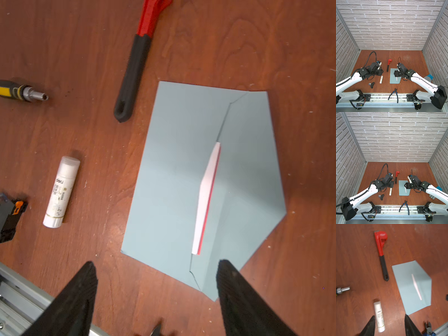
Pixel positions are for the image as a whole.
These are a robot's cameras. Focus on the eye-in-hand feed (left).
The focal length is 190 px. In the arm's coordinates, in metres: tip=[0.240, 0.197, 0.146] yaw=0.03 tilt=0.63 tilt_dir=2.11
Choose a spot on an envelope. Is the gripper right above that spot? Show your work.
Envelope: at (175, 174)
Going straight down, the gripper lands at: (194, 217)
Error right in the image ~ -0.022 m
Error up in the image ~ 0.048 m
Image right, in the arm's axes = (cos(yaw), sin(yaw)) = (cos(0.03), sin(0.03)) = (1.000, 0.030)
Image up, in the arm's axes = (-sin(yaw), cos(yaw)) = (-0.030, 1.000)
Move = error right * image right + error up * image up = -0.022 * (1.000, 0.030) + 0.048 * (-0.030, 1.000) = (-0.023, 0.047) m
Target = tip + move = (0.240, 0.197) + (-0.023, 0.047) = (0.217, 0.244) m
Distance to move = sqrt((-0.023)**2 + 0.047**2) = 0.052 m
Lined up (within 0.02 m)? 0.052 >= 0.02, so no
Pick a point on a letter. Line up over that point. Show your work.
Letter: at (207, 197)
Going straight down, the gripper lands at: (194, 217)
Error right in the image ~ 0.017 m
Error up in the image ~ 0.023 m
Image right, in the arm's axes = (cos(yaw), sin(yaw)) = (cos(0.03), sin(0.03)) = (1.000, 0.030)
Image up, in the arm's axes = (-sin(yaw), cos(yaw)) = (-0.030, 1.000)
Move = error right * image right + error up * image up = 0.017 * (1.000, 0.030) + 0.023 * (-0.030, 1.000) = (0.016, 0.024) m
Target = tip + move = (0.240, 0.197) + (0.016, 0.024) = (0.256, 0.221) m
Distance to move = sqrt(0.016**2 + 0.024**2) = 0.029 m
Already lined up (within 0.02 m)? 0.029 >= 0.02, so no
